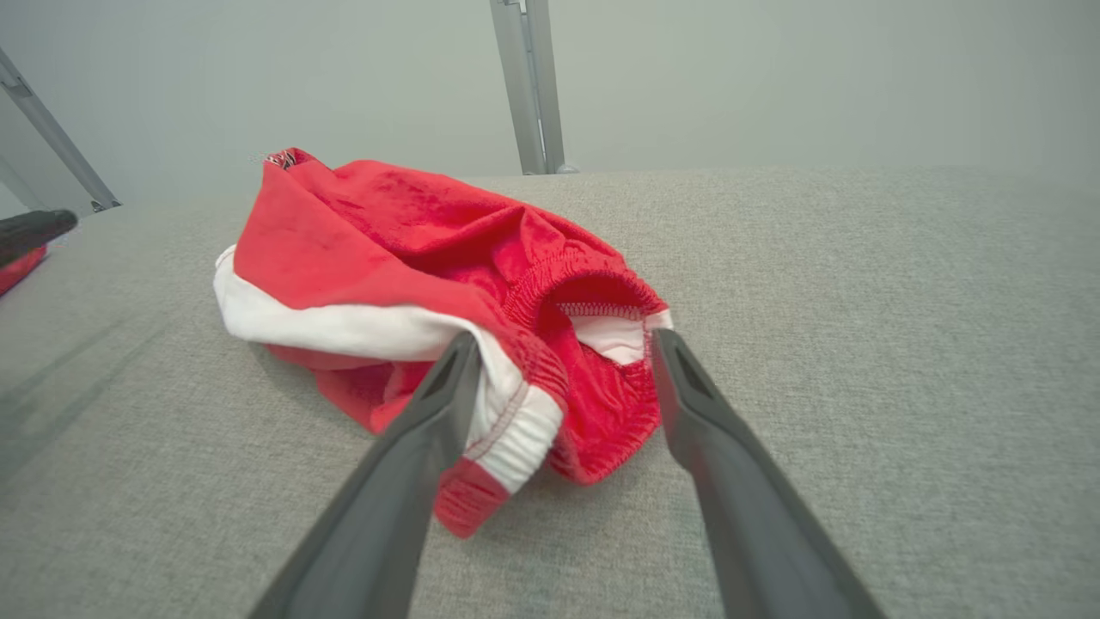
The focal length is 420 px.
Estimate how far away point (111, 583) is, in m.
0.145
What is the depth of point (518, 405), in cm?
11.3
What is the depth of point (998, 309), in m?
0.187
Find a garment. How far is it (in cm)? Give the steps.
Position in the image: (388, 259)
Edge pixels: (351, 416), (537, 208)
Apparent size = sqrt((537 - 351)**2 + (416 - 208)**2) = 279 px
True size ~ 11.6 cm
Distance from the camera = focal length * true size / apparent size = 420 * 11.6 / 279 = 17.5 cm
